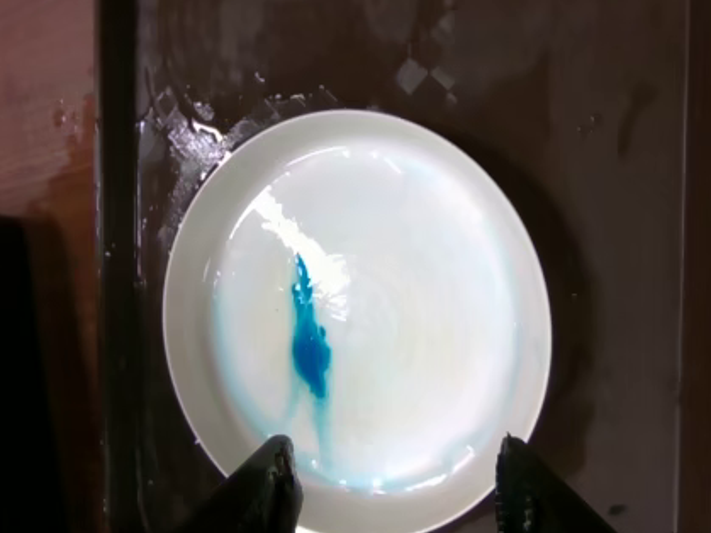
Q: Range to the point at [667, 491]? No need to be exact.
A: Roughly 8 in
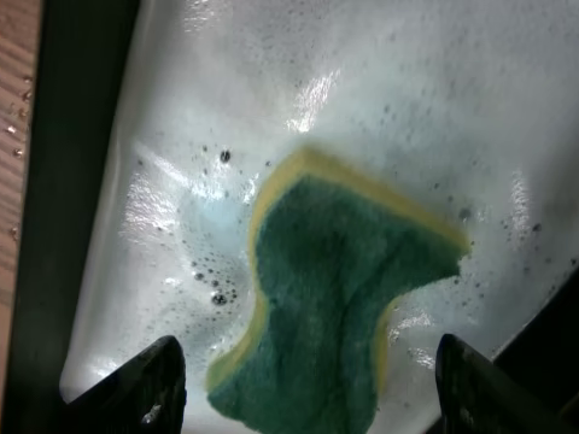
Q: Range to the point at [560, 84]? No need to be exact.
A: Roughly 5 in
